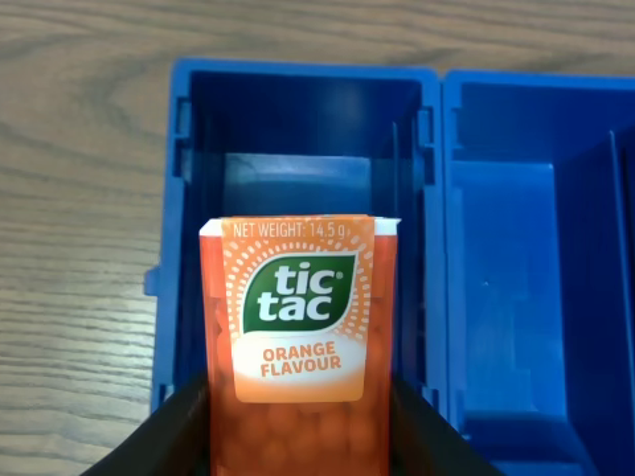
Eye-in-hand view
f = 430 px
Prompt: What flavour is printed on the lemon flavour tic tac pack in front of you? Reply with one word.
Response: Orange

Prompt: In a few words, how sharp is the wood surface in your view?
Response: Slightly soft and blurry

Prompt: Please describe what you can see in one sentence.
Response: A pack of tic tac sweets is held by dark gripper fingers above open blue bins on a wooden surface.

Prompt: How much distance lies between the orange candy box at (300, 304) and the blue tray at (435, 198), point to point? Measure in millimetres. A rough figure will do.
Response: Between the orange candy box at (300, 304) and the blue tray at (435, 198), the distance is 95mm.

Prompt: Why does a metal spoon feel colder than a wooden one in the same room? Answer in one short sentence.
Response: Metal conducts heat away from your hand faster than wood does.

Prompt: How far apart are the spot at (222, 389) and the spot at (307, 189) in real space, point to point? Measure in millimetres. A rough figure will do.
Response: In the real scene, the spot at (222, 389) and the spot at (307, 189) are separated by 168mm, point to point.

